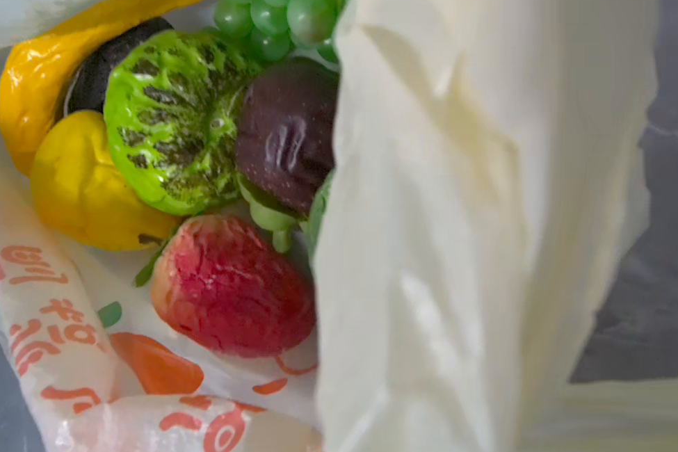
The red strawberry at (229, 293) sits 7.0 inches from the camera.
